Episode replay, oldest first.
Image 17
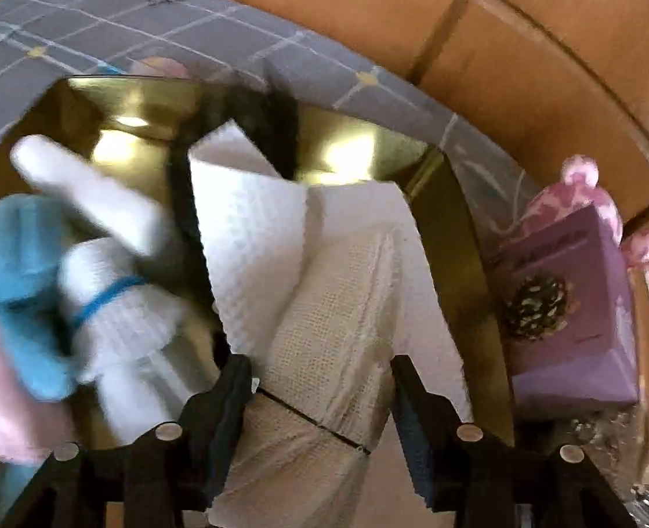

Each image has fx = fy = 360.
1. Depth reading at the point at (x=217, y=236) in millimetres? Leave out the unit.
113
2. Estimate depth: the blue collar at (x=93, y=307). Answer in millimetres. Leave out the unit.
105
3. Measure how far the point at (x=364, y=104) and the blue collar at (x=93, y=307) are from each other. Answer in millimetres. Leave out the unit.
297
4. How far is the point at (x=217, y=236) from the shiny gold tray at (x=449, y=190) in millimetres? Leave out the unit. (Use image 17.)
160
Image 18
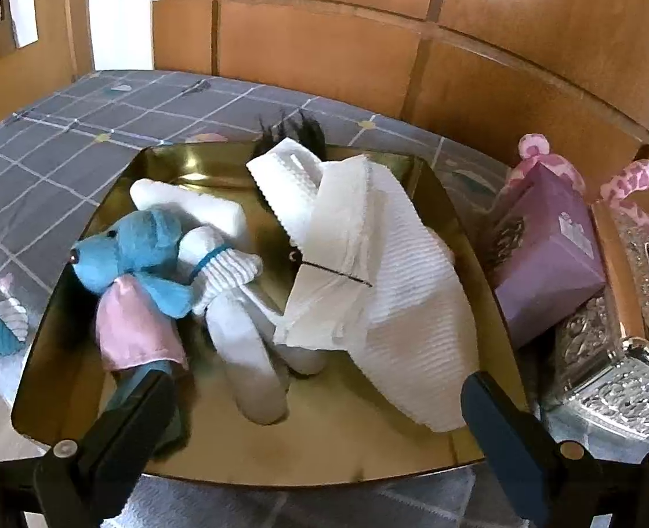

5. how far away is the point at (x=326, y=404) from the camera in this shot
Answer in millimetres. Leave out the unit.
202
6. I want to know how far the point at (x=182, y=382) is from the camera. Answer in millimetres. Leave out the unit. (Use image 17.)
117
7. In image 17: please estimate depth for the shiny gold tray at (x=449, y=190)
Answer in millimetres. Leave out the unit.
217
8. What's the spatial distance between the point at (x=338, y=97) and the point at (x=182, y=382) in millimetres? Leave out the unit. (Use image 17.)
286
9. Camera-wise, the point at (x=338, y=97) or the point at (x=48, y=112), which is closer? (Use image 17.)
point at (x=48, y=112)
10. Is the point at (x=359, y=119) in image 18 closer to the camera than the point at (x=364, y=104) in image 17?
no
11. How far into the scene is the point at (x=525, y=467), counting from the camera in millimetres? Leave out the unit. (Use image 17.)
65
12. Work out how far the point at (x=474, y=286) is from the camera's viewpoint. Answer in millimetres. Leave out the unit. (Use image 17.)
181
